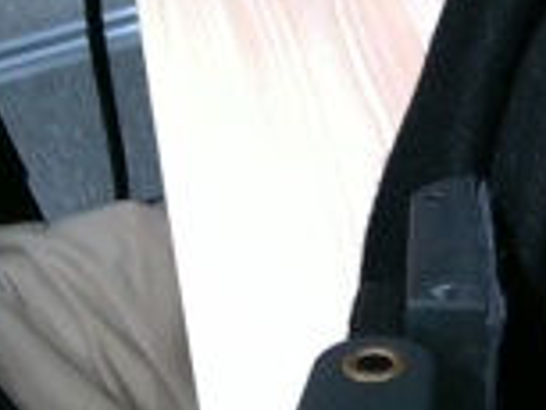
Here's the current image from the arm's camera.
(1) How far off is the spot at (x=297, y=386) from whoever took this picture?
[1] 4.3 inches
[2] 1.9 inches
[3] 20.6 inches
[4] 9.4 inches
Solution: 4
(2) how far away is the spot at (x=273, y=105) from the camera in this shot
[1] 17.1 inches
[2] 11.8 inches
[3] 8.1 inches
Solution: 2
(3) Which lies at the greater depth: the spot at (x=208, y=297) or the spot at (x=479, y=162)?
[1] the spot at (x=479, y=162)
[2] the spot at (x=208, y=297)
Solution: 2
